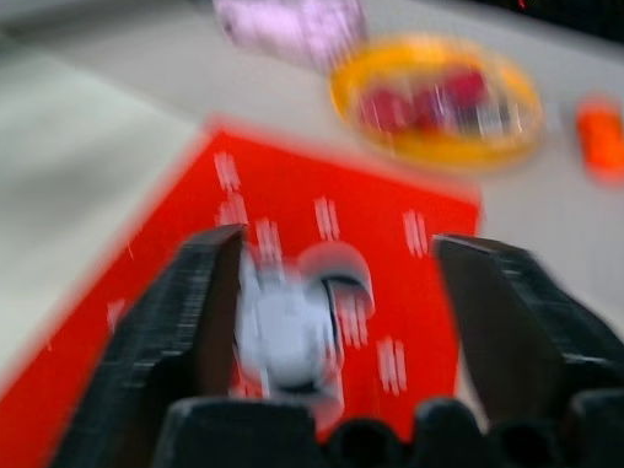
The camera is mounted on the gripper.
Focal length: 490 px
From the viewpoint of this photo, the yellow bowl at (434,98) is 39.6 centimeters away.
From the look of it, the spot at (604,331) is 6.7 centimeters from the camera.
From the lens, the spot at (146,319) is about 6.6 centimeters away.
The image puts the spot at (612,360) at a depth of 6.3 centimeters.
